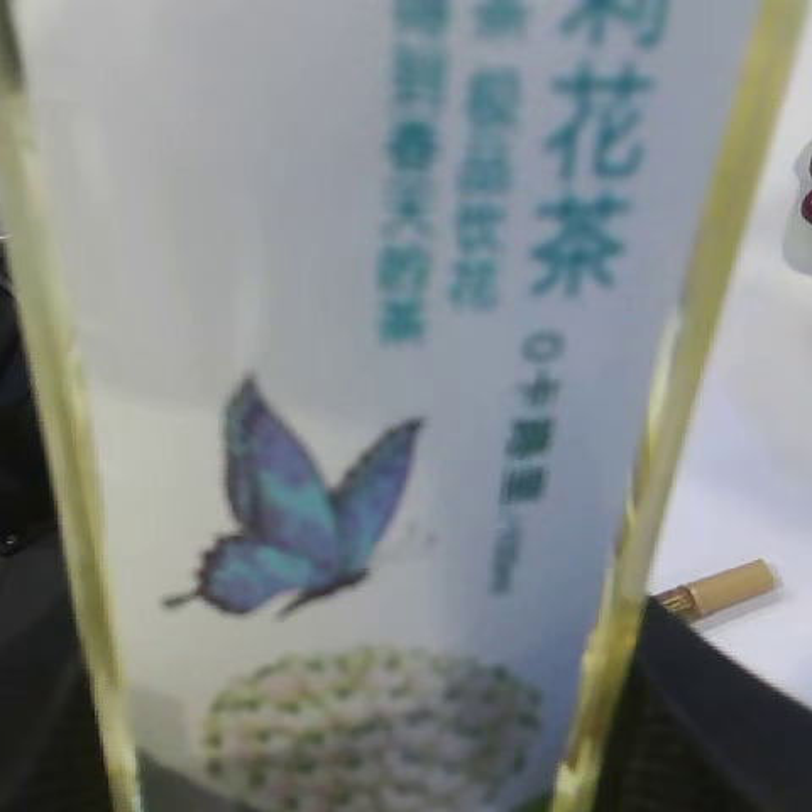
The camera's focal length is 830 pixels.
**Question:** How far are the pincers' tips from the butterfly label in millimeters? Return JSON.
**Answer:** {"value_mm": 66}

